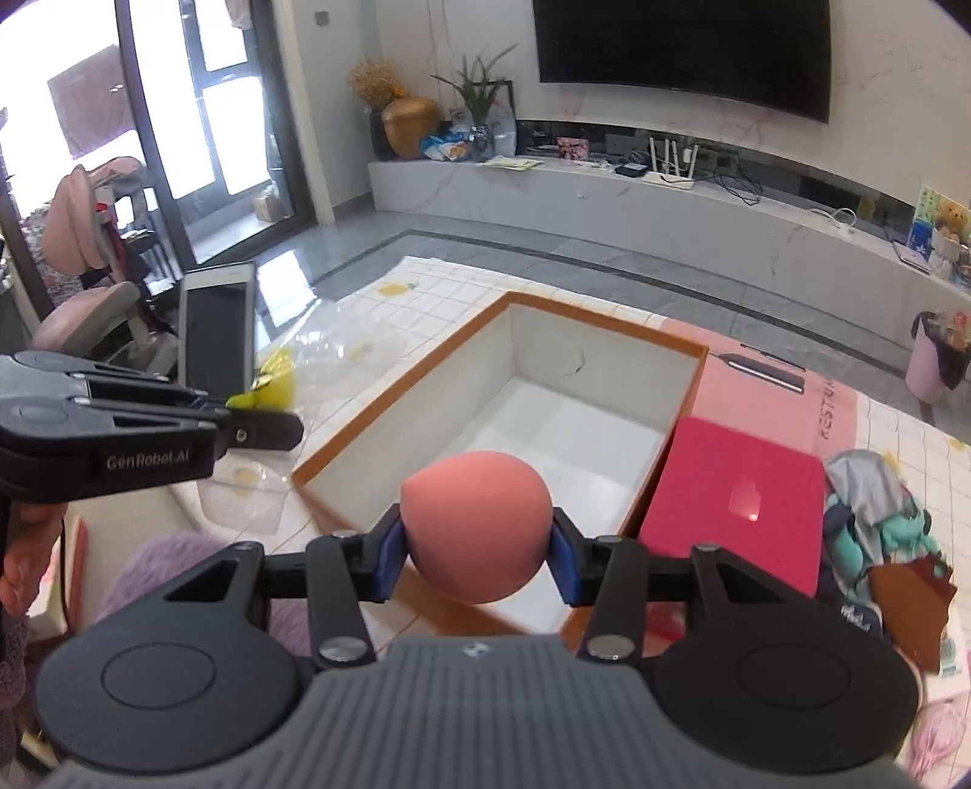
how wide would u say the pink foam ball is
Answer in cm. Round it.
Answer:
4
